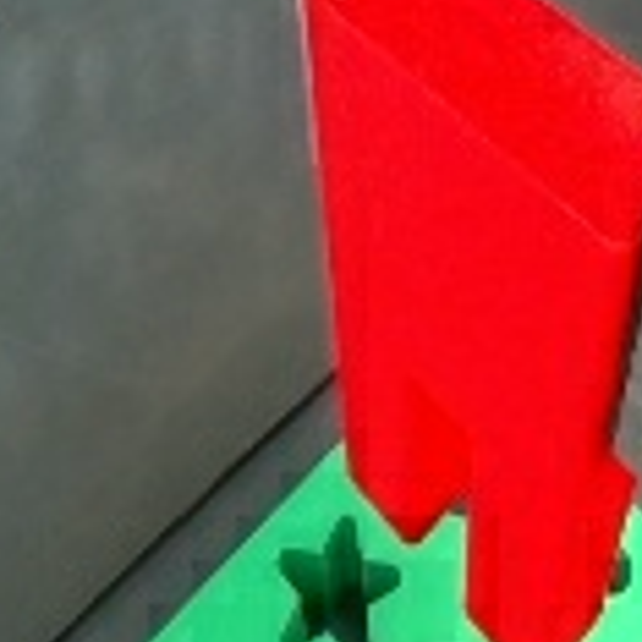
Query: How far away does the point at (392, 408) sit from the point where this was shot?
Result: 7.0 inches
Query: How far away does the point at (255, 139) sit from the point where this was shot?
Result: 18.6 inches
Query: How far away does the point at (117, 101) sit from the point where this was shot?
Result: 17.3 inches
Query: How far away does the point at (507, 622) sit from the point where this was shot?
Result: 6.9 inches
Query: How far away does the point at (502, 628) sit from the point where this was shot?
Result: 7.0 inches
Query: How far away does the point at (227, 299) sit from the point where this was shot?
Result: 18.3 inches
